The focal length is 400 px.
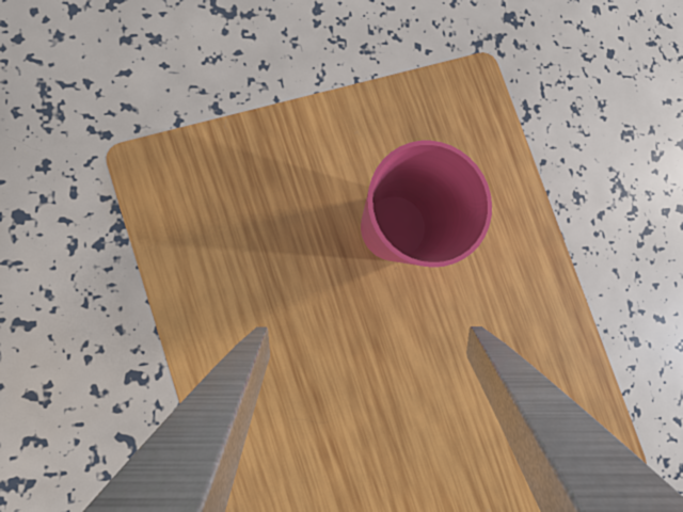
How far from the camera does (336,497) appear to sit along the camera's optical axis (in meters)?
0.311

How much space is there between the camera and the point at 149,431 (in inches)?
11.71

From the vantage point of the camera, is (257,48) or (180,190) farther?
(257,48)

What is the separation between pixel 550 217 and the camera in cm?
36.4

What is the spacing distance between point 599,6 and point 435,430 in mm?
434

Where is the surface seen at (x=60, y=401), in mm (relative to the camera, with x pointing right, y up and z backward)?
(-204, -106, -291)

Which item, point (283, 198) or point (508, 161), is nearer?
point (283, 198)

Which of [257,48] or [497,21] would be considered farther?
[497,21]

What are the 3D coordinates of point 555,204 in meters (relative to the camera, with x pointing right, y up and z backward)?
(0.196, 0.047, -0.366)

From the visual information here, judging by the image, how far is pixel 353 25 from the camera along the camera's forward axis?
1.173 feet

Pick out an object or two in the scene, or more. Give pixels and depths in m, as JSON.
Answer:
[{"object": "cup", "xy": [426, 206], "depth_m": 0.330}]

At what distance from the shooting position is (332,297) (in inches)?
12.89

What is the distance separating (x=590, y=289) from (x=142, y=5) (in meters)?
0.458

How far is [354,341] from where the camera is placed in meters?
0.326

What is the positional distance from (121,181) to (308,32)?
20.3cm

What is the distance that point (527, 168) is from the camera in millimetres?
366

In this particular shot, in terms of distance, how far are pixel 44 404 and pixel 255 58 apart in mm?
315

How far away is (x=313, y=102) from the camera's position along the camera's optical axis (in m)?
0.344
